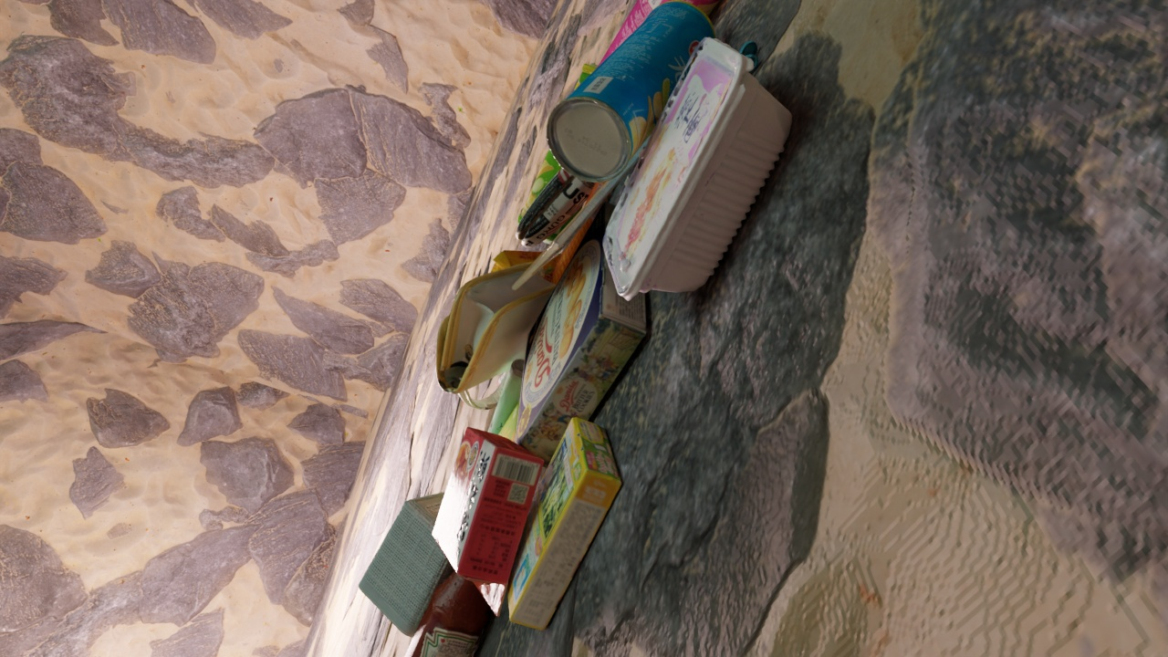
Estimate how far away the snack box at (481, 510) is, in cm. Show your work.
Edges: (466, 428), (494, 613)
Actual size across the line of sight ≈ 15.5 cm
Size in the image = sqrt((494 - 466)^2 + (613 - 428)^2) = 187 px
Focal length ≈ 840 px
Distance from the camera = focal length * actual size / size in the image = 840 * 15.5 / 187 = 69.6 cm
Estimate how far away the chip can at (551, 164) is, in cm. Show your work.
Edges: (594, 63), (518, 239)
Actual size across the line of sight ≈ 23.7 cm
Size in the image = sqrt((594 - 518)^2 + (239 - 63)^2) = 192 px
Distance from the camera = focal length * actual size / size in the image = 840 * 23.7 / 192 = 103.7 cm
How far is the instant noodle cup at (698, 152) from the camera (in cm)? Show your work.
Edges: (753, 60), (625, 299)
Actual size across the line of sight ≈ 19.0 cm
Size in the image = sqrt((753 - 625)^2 + (299 - 60)^2) = 271 px
Distance from the camera = focal length * actual size / size in the image = 840 * 19.0 / 271 = 58.9 cm
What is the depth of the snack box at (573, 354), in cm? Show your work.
Edges: (603, 224), (543, 458)
Actual size across the line of sight ≈ 22.0 cm
Size in the image = sqrt((603 - 543)^2 + (458 - 224)^2) = 242 px
Distance from the camera = focal length * actual size / size in the image = 840 * 22.0 / 242 = 76.4 cm
